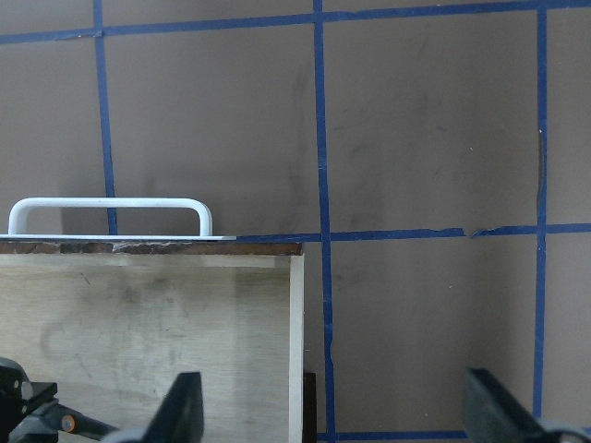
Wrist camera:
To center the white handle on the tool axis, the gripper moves 24.1 centimeters to the left and 4.8 centimeters up.
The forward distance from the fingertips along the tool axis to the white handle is 19.7 centimeters.
